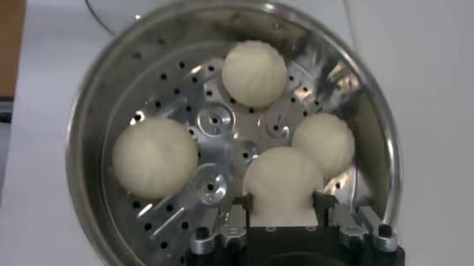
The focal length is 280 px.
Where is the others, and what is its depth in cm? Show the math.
Pixel: (155, 156)
Endpoints: (117, 177), (194, 139)
Apparent span = √((194 − 117)² + (177 − 139)²) = 86 px
True span ≈ 7.1 cm
Distance from the camera = focal length × true span / apparent span = 280 × 7.1 / 86 = 23.1 cm
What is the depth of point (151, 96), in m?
0.293
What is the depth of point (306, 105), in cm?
33.3
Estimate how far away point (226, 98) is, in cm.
31.1
